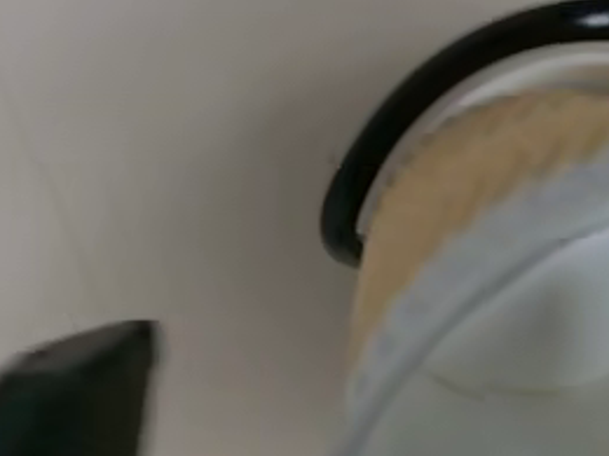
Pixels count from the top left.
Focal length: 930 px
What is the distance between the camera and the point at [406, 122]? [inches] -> 6.5
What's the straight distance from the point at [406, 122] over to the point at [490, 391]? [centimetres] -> 5.3
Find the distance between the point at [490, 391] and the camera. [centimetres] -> 17.2
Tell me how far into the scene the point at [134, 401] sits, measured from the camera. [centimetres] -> 9.4
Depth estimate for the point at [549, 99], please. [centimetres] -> 15.0
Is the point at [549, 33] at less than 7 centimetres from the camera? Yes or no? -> no
